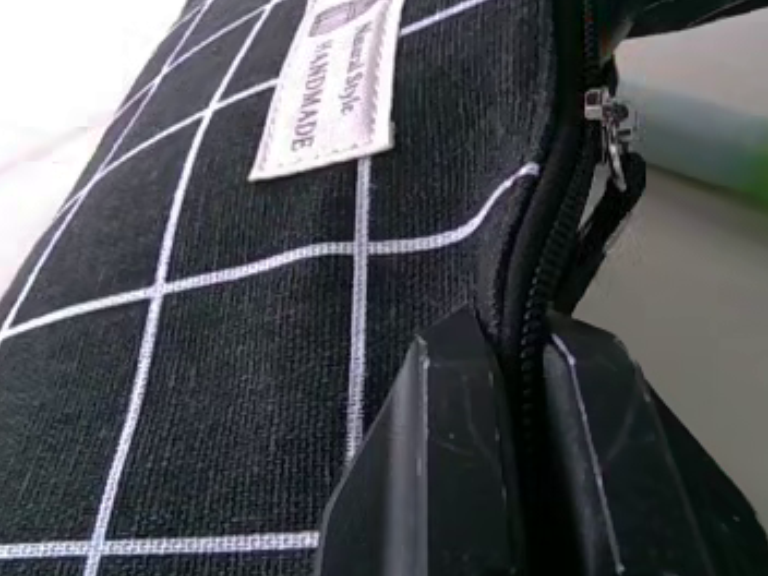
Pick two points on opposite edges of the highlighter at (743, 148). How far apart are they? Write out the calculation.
Real size ≈ 2.2 cm
Edges: (731, 195), (753, 115)
Apparent size = √((753 - 731)² + (195 - 115)²) = 83 px
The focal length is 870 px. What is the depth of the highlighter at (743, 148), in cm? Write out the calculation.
Distance = focal length × real size / apparent size = 870 × 2.2 / 83 = 23.1 cm
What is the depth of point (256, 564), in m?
0.101
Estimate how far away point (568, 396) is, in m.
0.076
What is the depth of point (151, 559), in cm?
10.8
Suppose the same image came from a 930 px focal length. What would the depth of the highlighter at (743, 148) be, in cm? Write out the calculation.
Distance = focal length × real size / apparent size = 930 × 2.2 / 83 = 24.7 cm
